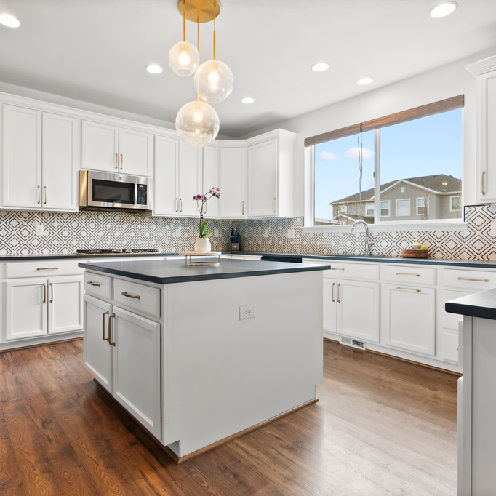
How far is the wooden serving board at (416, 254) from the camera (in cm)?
329.6
